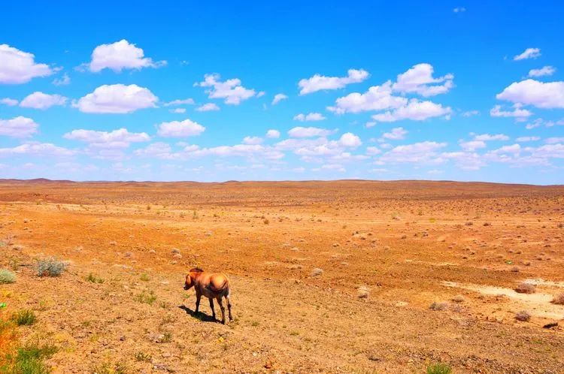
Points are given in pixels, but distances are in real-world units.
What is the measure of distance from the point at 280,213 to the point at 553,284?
3925 centimetres

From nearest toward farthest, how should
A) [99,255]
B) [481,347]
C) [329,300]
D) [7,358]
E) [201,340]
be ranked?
[7,358] → [201,340] → [481,347] → [329,300] → [99,255]

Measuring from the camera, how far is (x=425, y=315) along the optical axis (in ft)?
47.4

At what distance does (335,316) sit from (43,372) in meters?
9.31

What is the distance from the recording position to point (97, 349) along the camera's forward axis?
25.8 ft

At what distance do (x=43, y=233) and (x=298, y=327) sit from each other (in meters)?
23.7

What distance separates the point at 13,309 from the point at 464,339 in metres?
12.4

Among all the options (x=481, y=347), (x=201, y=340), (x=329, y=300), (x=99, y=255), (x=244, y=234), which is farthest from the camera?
(x=244, y=234)

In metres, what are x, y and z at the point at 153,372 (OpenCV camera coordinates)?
(-2.40, 3.47, 7.25)

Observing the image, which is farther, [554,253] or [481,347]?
[554,253]

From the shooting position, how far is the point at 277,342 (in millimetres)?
10125

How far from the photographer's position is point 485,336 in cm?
1202

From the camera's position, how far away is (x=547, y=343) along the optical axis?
11430 mm

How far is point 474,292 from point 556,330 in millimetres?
4841

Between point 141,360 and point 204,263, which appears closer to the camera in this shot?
point 141,360

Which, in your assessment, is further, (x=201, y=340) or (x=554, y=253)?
(x=554, y=253)

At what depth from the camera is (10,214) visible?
115 ft

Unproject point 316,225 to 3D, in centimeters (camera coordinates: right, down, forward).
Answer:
(363, 402, 4025)

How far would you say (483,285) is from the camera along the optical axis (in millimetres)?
19094

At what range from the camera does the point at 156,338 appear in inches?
351

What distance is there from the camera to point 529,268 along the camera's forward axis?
2248cm

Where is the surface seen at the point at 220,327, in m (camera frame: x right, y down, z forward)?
(-1.65, 3.80, 10.45)

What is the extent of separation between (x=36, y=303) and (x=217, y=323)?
4.79 meters
